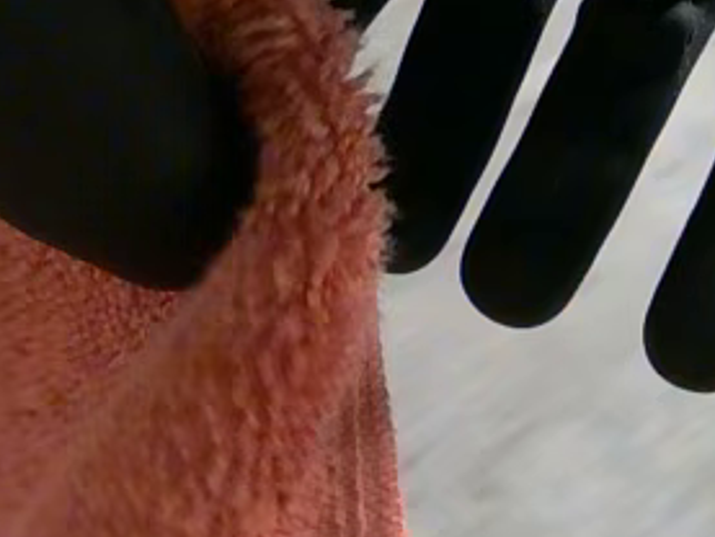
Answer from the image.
How far is the spot at [649, 445] located from the spot at [512, 463]?
1: 54mm 2: 29mm 3: 98mm
Answer: 3
How far is the spot at [422, 520] located from the spot at [667, 187]?
1: 210mm 2: 94mm 3: 141mm 4: 313mm
Answer: 4
How far is the spot at [594, 125] located from the spot at [625, 114]? Roughly is fine.
Answer: 4mm
Which one is deeper in the image, the spot at [667, 187] or the spot at [625, 114]?
1: the spot at [667, 187] 2: the spot at [625, 114]
Answer: 1
The spot at [512, 463] — depth?
1: 337mm 2: 591mm 3: 192mm
Answer: 2
Determine whether the spot at [594, 125] is located at a distance greater than 300mm from the camera.
1: No 2: Yes
Answer: 1
